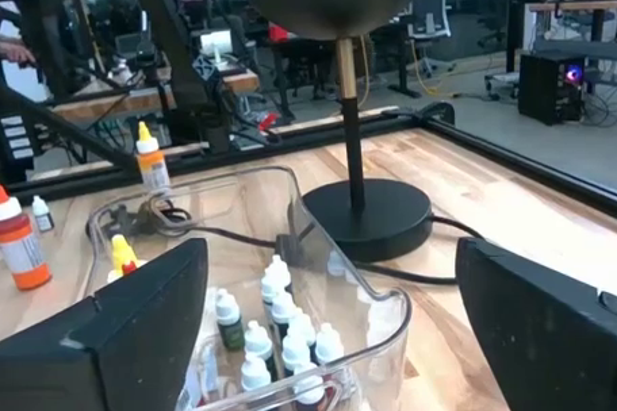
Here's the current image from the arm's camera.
need to line the fingers up with the orange bottle located at (15, 238), which way, left or right? Answer in a sentence.
Answer:
Relative to the end effector, the orange bottle located at (15, 238) falls on the left.
What is the distance between the camera and the orange bottle located at (15, 238)? Answer in a sentence.
Answer:
The range from the camera to the orange bottle located at (15, 238) is 440 millimeters.
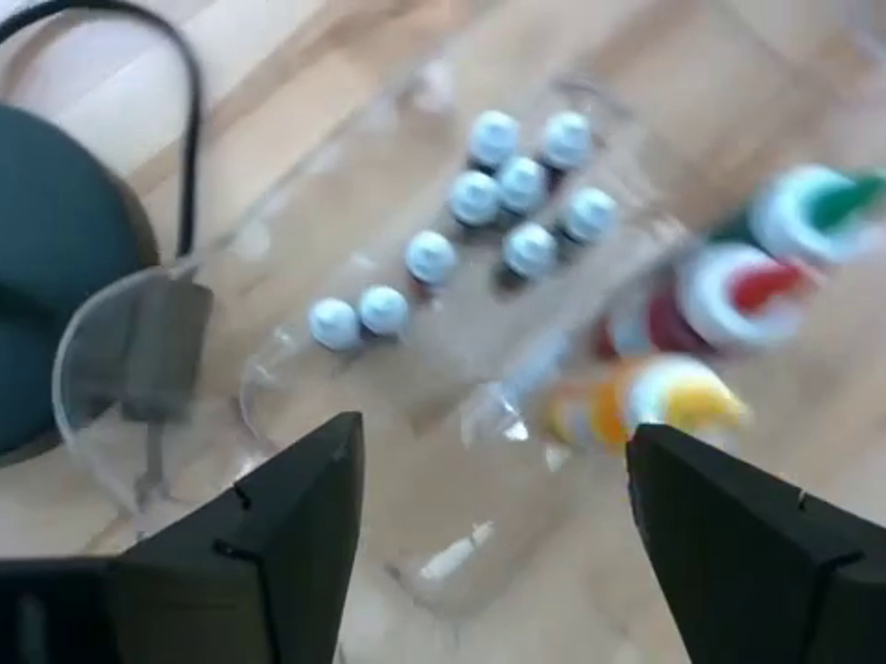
need to line the fingers up with the white cap located at (335, 325), which way, left or right? Answer in a sentence.
Answer:
Relative to the end effector, the white cap located at (335, 325) falls on the left.
What is the distance between the camera and the white cap located at (335, 325)? Answer in a sentence.
Answer:
The range from the camera to the white cap located at (335, 325) is 234 millimeters.
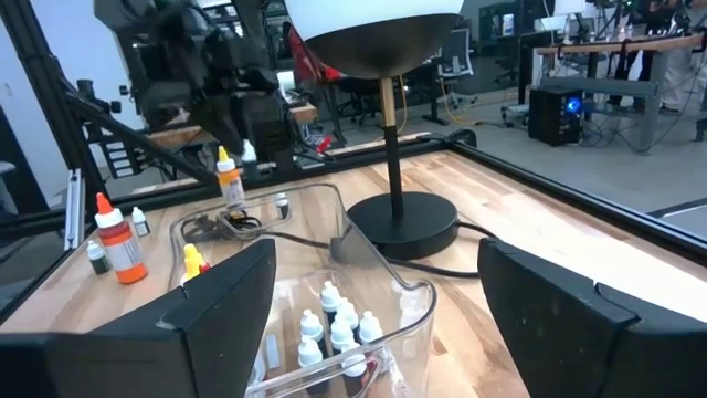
need to line the fingers up with the orange-capped bottle located at (116, 237), which way, left or right? Answer in a sentence.
Answer:
Relative to the end effector, the orange-capped bottle located at (116, 237) falls on the left.
What is the distance between the camera and the orange-capped bottle located at (116, 237)? Answer in a sentence.
Answer:
The range from the camera to the orange-capped bottle located at (116, 237) is 438 millimeters.
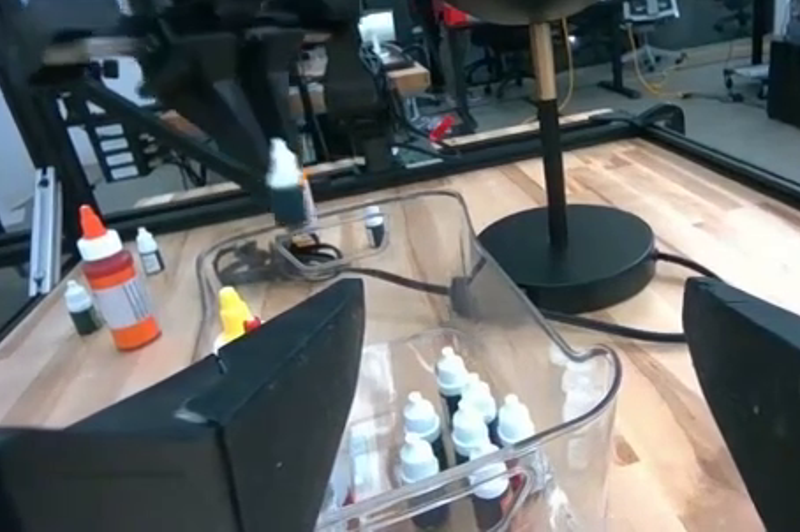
need to line the fingers up with the orange bottle located at (117, 284), which way, left or right? Answer in a sentence.
Answer:
Relative to the end effector, the orange bottle located at (117, 284) falls on the left.
What is the distance between the camera and the orange bottle located at (117, 284)? Answer in a sentence.
Answer:
The range from the camera to the orange bottle located at (117, 284) is 443 millimeters.
